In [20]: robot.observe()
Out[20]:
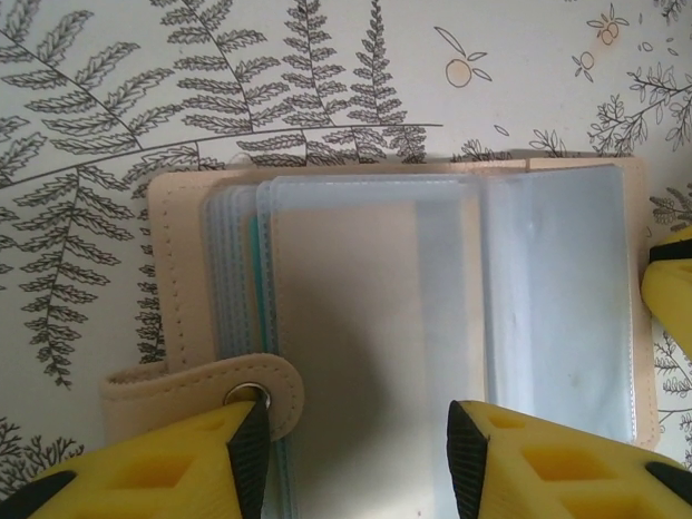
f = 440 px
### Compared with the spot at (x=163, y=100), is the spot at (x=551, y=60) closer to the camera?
no

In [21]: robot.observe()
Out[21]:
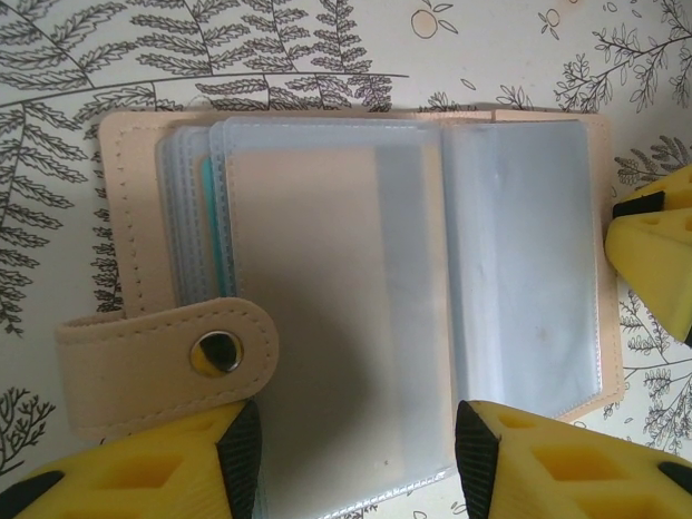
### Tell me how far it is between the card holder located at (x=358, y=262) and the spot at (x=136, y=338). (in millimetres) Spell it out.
fifty-one millimetres

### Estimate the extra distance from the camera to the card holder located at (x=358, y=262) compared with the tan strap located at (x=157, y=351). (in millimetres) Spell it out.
twenty-three millimetres

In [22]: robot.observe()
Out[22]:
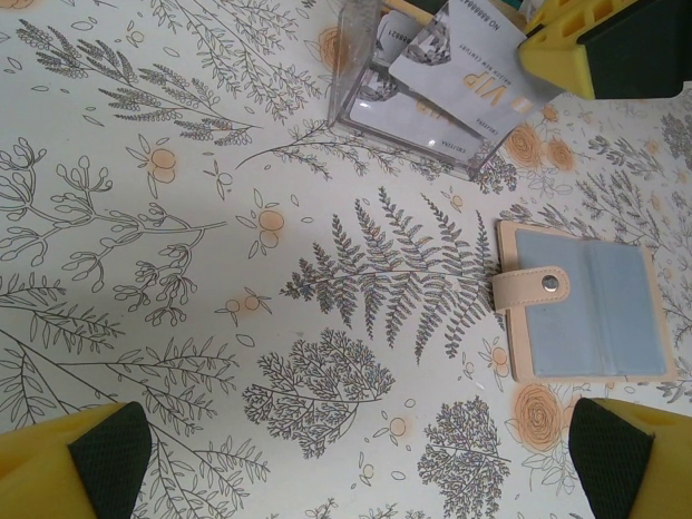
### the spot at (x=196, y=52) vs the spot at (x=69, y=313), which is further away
the spot at (x=196, y=52)

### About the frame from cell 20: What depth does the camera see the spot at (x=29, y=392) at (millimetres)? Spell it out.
eighty-eight millimetres

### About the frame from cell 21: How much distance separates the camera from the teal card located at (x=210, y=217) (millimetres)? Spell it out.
ninety-four millimetres

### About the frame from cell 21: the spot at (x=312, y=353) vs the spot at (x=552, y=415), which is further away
the spot at (x=552, y=415)

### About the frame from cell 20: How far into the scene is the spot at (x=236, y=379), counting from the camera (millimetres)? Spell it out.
ninety-one millimetres

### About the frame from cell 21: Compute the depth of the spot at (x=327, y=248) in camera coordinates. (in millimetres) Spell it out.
one hundred three millimetres

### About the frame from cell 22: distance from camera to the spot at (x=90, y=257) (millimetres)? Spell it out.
one hundred eighty millimetres

